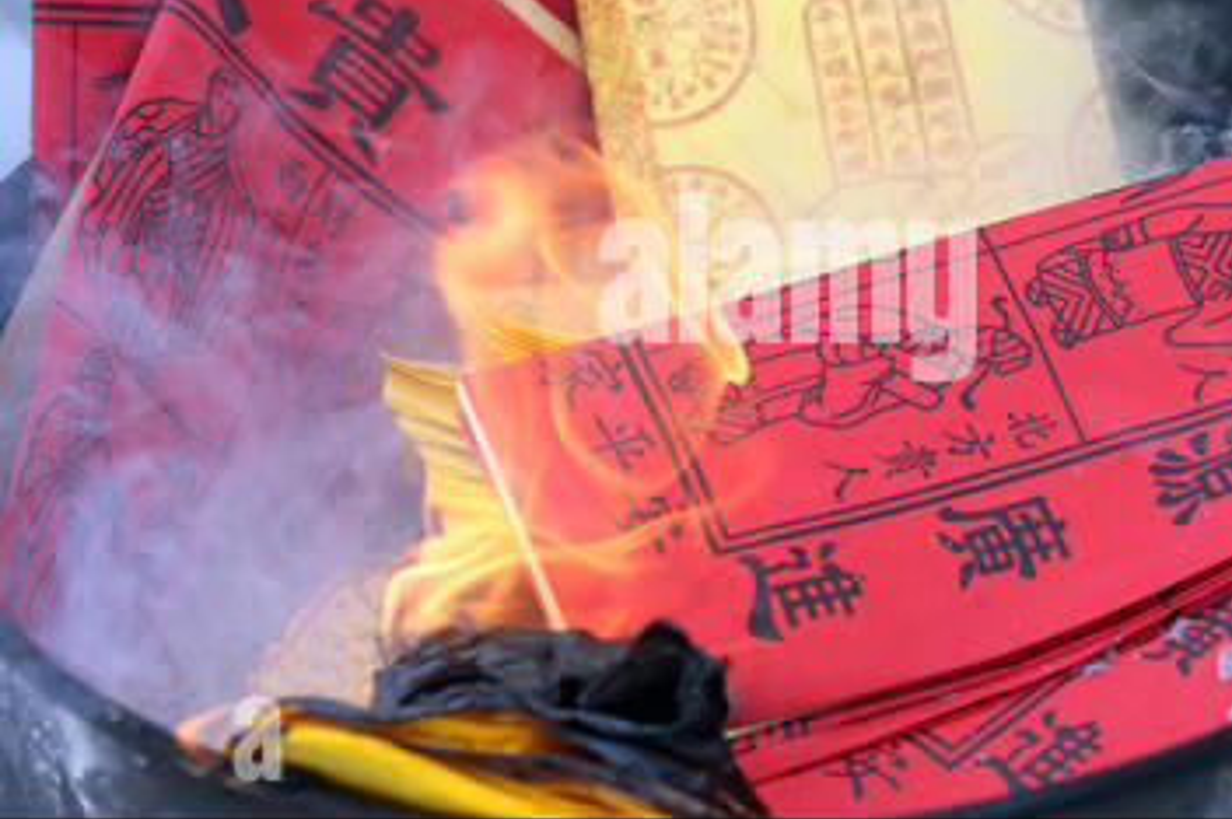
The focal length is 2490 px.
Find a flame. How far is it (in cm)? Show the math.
Position in the image: (505, 320)
Edges: (467, 628), (575, 141)
Size in the image = sqrt((575 - 467)^2 + (628 - 141)^2) = 499 px
Actual size ≈ 9.0 cm
Distance from the camera = focal length * actual size / size in the image = 2490 * 9.0 / 499 = 44.9 cm
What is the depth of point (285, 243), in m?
0.43
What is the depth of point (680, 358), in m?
0.39
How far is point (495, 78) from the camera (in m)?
0.46
